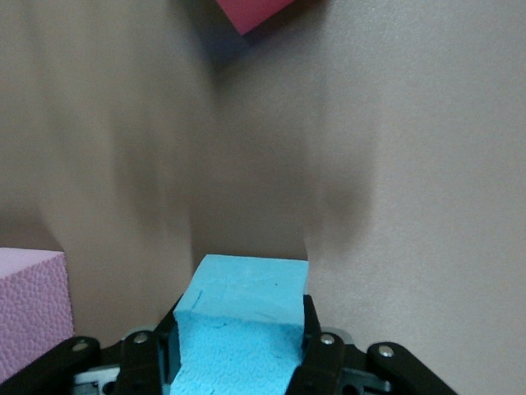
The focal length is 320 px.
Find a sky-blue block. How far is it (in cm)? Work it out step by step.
Pixel: (238, 313)
Edges: (178, 323), (302, 331)
Apparent span = √((302 − 178)² + (331 − 323)²) = 124 px
Actual span ≈ 5.0 cm
Distance = focal length × actual span / apparent span = 320 × 5.0 / 124 = 12.9 cm
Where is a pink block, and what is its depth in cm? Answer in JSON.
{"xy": [35, 306], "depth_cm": 18.4}
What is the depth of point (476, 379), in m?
0.178
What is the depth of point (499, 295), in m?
0.168
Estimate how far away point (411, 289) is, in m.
0.175
